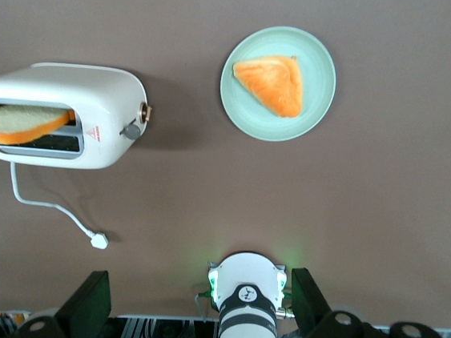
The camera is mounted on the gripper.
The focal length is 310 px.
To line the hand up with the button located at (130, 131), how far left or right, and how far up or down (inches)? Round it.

Left by 5 inches, up by 2 inches.

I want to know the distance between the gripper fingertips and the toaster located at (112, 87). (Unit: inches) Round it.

15 inches.

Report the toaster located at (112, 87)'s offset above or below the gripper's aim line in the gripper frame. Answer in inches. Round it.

Up by 5 inches.

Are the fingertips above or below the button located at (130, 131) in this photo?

Below.

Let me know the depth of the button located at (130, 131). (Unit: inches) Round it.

18 inches.

